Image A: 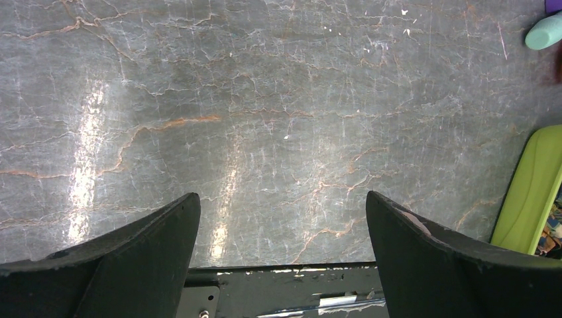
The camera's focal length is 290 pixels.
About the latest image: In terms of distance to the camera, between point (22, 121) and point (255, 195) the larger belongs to point (255, 195).
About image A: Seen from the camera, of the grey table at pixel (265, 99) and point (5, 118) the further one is the grey table at pixel (265, 99).
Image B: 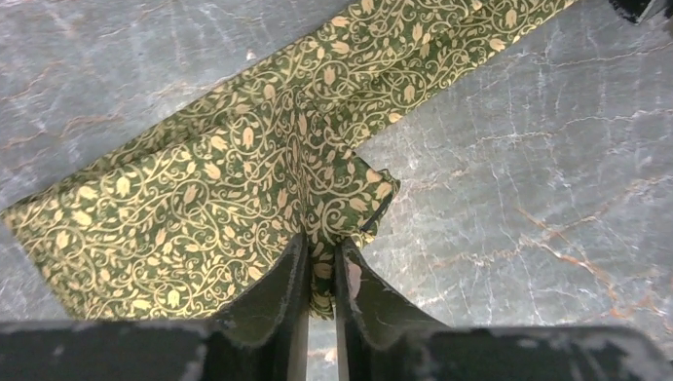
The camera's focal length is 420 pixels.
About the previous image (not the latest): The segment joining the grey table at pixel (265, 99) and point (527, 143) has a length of 56.7 cm.
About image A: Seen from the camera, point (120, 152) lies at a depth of 25.8 cm.
